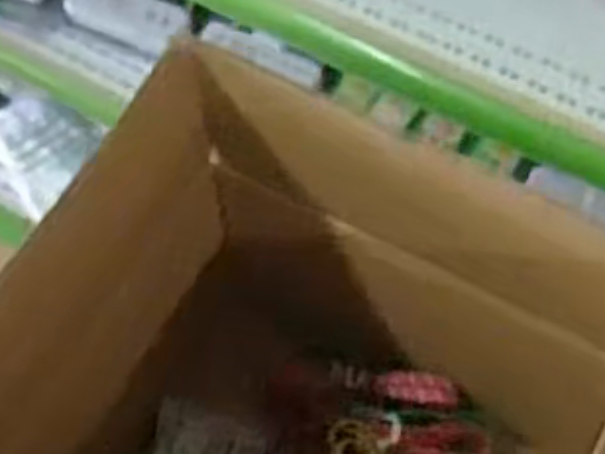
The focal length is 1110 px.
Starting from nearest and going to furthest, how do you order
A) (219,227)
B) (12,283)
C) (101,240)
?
(12,283) < (101,240) < (219,227)

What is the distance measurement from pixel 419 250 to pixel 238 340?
0.767ft

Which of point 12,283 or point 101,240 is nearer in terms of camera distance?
point 12,283

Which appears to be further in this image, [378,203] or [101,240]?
[378,203]

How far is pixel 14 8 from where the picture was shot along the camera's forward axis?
1.31m

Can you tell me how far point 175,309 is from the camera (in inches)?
44.00

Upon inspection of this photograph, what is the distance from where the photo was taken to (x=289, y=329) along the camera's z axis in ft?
3.72

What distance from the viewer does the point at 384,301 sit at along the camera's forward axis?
3.473 ft

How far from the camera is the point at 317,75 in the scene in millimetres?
1201

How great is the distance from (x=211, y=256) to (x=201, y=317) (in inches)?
2.88

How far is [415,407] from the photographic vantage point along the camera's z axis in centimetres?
110.6

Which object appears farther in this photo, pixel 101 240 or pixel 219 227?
pixel 219 227

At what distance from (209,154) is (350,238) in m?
0.16

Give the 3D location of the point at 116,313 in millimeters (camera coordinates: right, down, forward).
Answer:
(-167, 78, 1014)

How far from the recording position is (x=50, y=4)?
1316 mm

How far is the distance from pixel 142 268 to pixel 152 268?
17 millimetres

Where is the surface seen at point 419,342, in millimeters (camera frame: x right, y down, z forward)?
(112, 111, 1066)

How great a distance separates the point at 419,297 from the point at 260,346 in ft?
0.62

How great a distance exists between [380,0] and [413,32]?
0.138 feet

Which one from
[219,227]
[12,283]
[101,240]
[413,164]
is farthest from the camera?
[219,227]

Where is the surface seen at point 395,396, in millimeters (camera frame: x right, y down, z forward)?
(92, 165, 1095)

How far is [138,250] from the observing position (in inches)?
38.51

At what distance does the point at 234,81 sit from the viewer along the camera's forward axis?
878 mm
